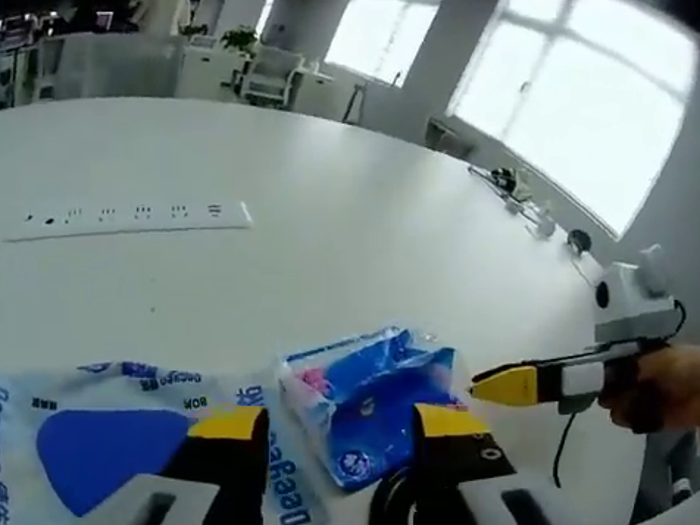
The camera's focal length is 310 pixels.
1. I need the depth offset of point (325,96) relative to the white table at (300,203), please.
Point (325,96) is more remote from the camera than the white table at (300,203) by 2494 mm.
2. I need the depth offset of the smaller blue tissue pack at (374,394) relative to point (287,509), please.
The smaller blue tissue pack at (374,394) is more remote from the camera than point (287,509) by 76 mm.
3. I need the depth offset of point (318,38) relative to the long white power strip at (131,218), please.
Point (318,38) is more remote from the camera than the long white power strip at (131,218) by 3367 mm.
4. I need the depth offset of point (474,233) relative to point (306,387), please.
Point (474,233) is more remote from the camera than point (306,387) by 422 mm.
